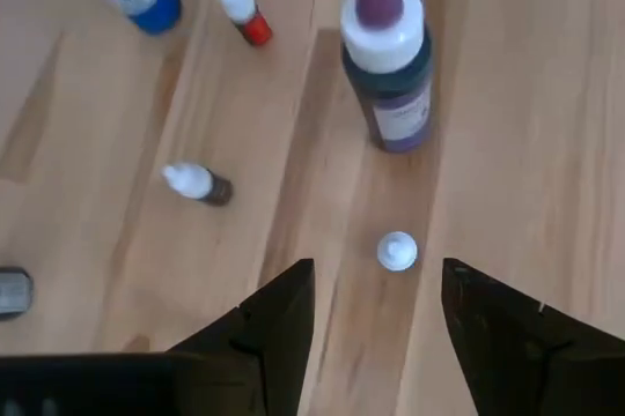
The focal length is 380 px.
Answer with one object name: which is farther from the gripper's fingertips, the tiny dropper or the larger purple bottle at pixel (x=388, y=71)?
The tiny dropper
Toward the small white-capped bottle at pixel (x=397, y=250) in the image: is the larger purple bottle at pixel (x=388, y=71) moved up or down?
Down
When the tiny dropper is moved to the small white-capped bottle at pixel (x=397, y=250), does it go right or left in the photo?
Right
